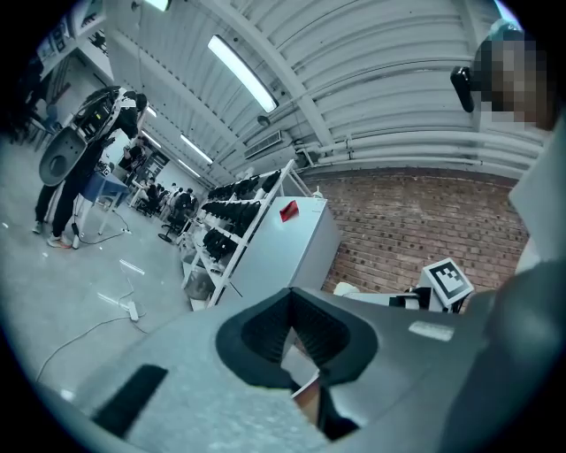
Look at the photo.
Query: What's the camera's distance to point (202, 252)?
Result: 1.61 metres
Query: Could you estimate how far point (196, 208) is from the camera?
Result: 4.48 metres
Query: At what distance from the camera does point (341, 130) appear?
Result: 1.61 metres
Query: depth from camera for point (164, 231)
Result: 3.28 metres
